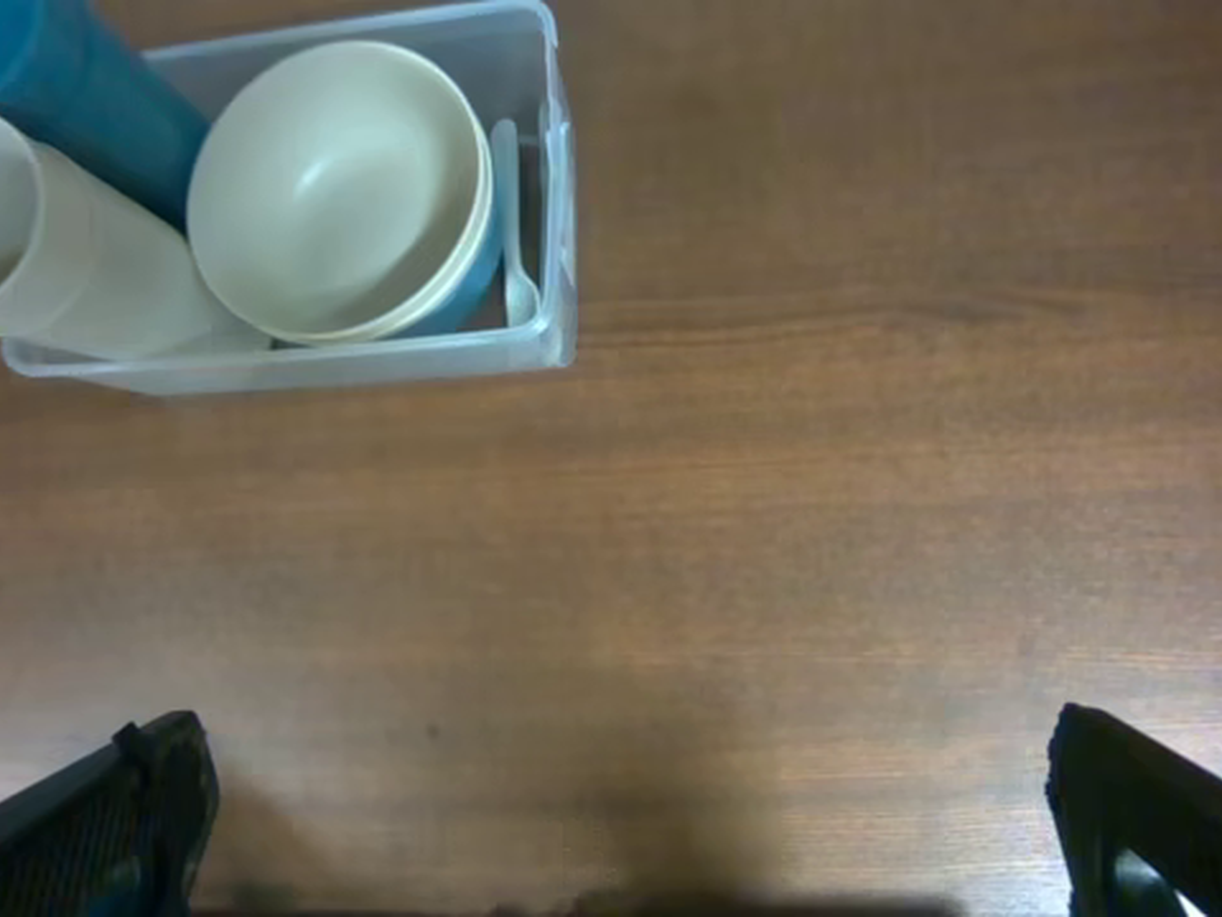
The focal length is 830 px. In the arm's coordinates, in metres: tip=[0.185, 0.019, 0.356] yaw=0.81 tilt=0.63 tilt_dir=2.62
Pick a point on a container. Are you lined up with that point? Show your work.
Container: pixel (484, 39)
Going straight down, the gripper lands at: (728, 640)
Gap right in the image ≈ -0.122 m
Gap up in the image ≈ 0.318 m
Image right, in the arm's axes = (cos(yaw), sin(yaw)) = (cos(0.81), sin(0.81)) = (0.689, 0.724)
Image up, in the arm's axes = (-sin(yaw), cos(yaw)) = (-0.724, 0.689)
Move = gap right · image right + gap up · image up = -0.122 · (0.689, 0.724) + 0.318 · (-0.724, 0.689) = (-0.314, 0.131) m
Goal = tip + move = (0.185, 0.019) + (-0.314, 0.131) = (-0.129, 0.150) m
Length of the move = √((-0.314)² + 0.131²) = 0.340 m
Lined up (within 0.02 m)? 0.340 ≥ 0.02, so no
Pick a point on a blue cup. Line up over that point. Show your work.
Blue cup: pixel (26, 59)
Going straight down, the gripper lands at: (728, 640)
Gap right in the image ≈ -0.288 m
Gap up in the image ≈ 0.246 m
Image right, in the arm's axes = (cos(yaw), sin(yaw)) = (cos(0.81), sin(0.81)) = (0.689, 0.724)
Image up, in the arm's axes = (-sin(yaw), cos(yaw)) = (-0.724, 0.689)
Move = gap right · image right + gap up · image up = -0.288 · (0.689, 0.724) + 0.246 · (-0.724, 0.689) = (-0.377, -0.039) m
Goal = tip + move = (0.185, 0.019) + (-0.377, -0.039) = (-0.192, -0.020) m
Length of the move = √((-0.377)² + (-0.039)²) = 0.379 m
Lined up before the move (within 0.02 m)? 0.379 ≥ 0.02, so no
